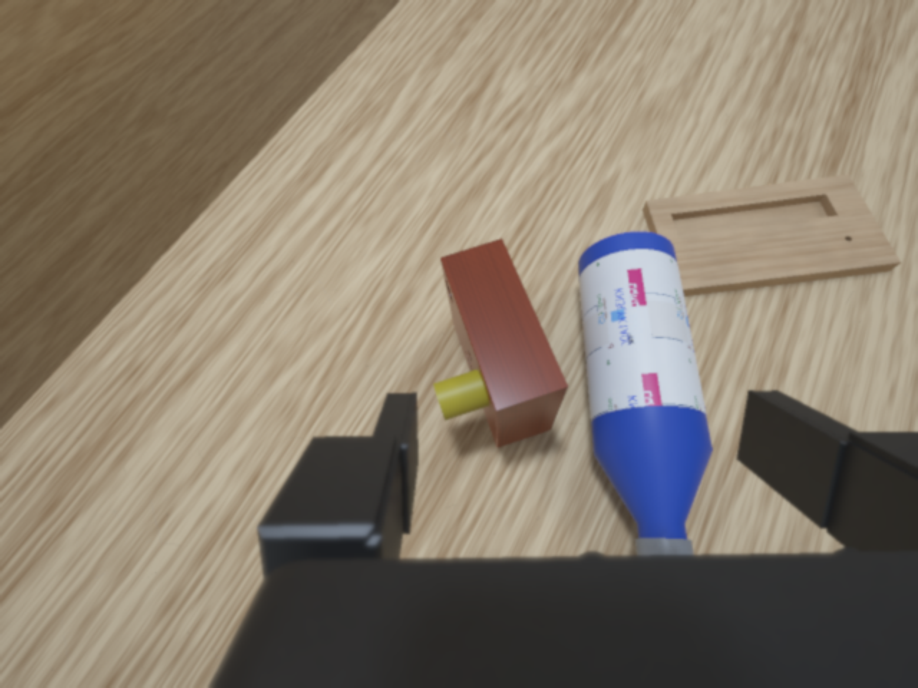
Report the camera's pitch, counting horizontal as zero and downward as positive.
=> ~65 deg
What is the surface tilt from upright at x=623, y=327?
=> ~62 deg
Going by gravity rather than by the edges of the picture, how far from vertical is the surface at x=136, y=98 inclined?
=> ~0 deg
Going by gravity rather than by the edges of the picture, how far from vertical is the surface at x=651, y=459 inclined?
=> ~58 deg
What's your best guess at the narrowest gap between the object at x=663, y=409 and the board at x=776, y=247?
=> ~1.2 cm
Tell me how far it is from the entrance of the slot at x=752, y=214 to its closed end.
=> ~0.9 cm
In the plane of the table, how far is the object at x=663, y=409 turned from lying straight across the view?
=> ~88 deg
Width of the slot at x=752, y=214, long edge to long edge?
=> ~2.2 cm
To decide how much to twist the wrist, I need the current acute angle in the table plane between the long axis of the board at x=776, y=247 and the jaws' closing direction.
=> ~5 deg
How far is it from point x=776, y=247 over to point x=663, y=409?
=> ~20.1 cm
